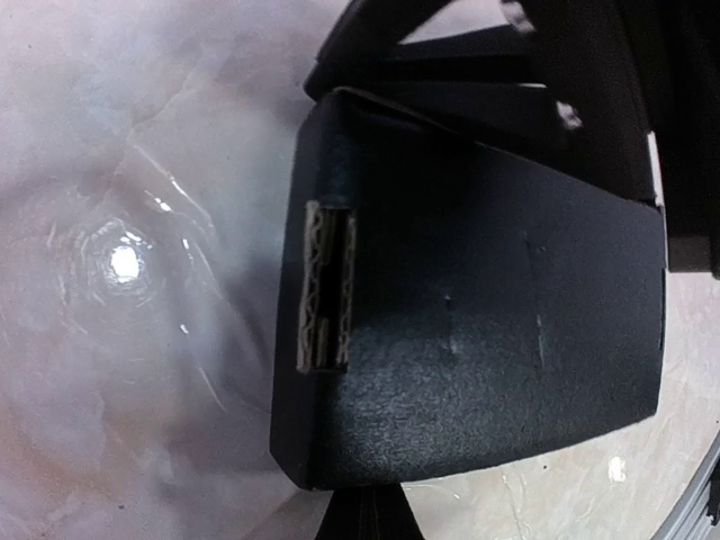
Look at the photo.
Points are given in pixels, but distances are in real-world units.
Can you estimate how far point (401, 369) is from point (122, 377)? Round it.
About 6 centimeters
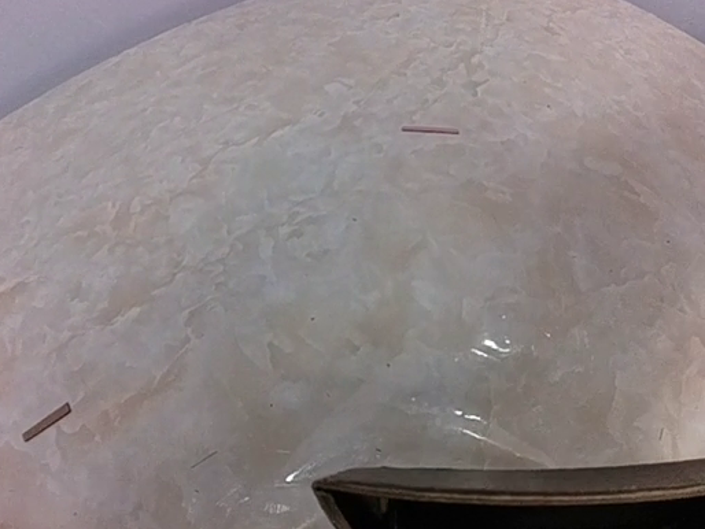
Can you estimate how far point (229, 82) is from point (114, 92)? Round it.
About 10 centimeters
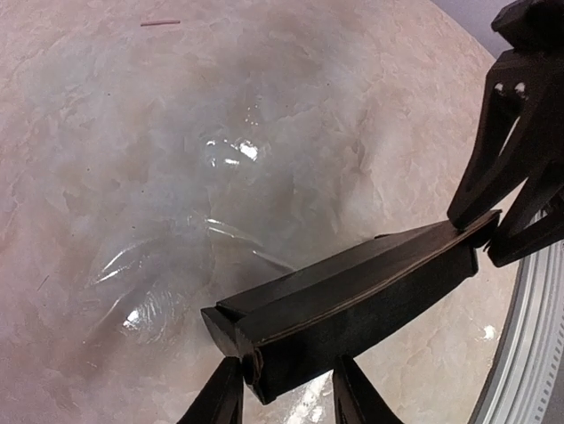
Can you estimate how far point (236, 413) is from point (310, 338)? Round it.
About 3 centimeters
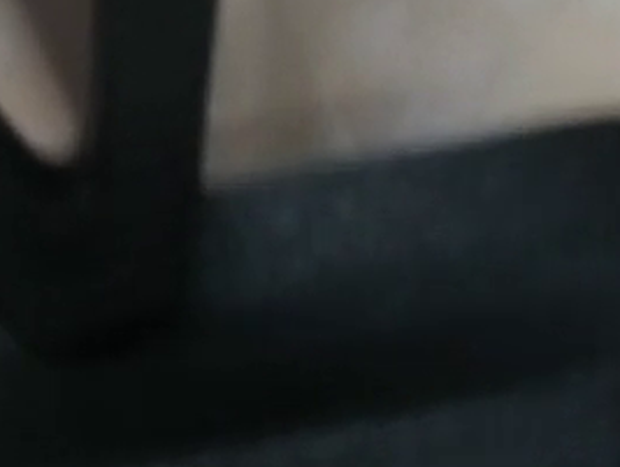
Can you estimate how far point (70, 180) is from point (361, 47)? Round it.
About 6 centimeters
